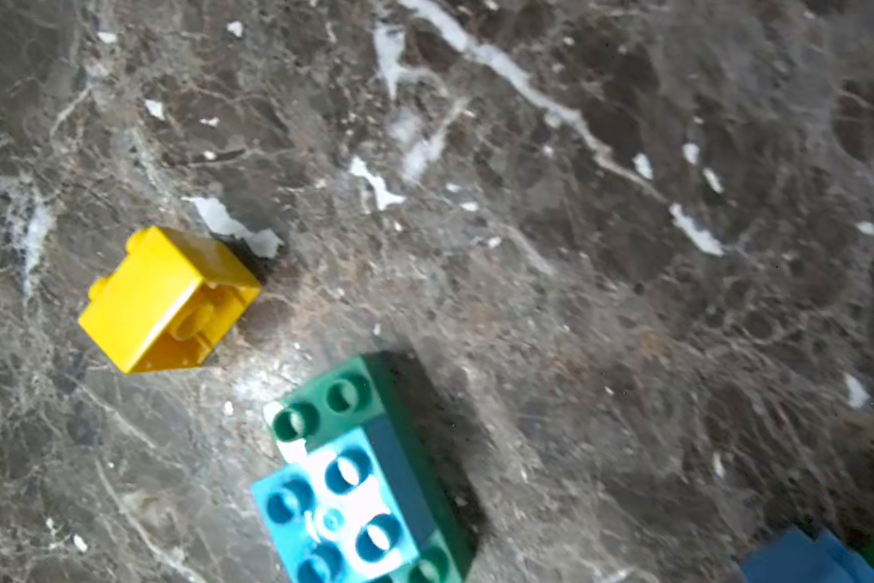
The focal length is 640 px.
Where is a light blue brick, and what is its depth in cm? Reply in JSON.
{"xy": [340, 506], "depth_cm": 15.1}
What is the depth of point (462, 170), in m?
0.182
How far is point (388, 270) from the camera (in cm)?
18.6
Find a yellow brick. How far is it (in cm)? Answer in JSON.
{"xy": [177, 293], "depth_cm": 16.0}
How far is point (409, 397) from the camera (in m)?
0.186
